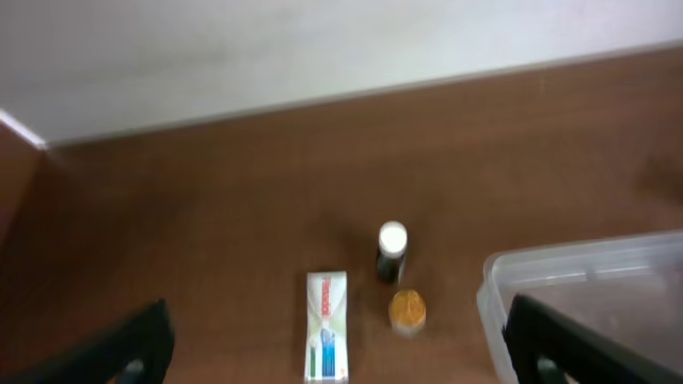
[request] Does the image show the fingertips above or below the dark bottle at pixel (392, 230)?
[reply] below
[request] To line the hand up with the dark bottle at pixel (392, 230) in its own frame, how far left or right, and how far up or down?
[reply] right by 0.054m / down by 0.131m
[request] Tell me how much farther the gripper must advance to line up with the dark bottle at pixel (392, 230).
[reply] 0.250m
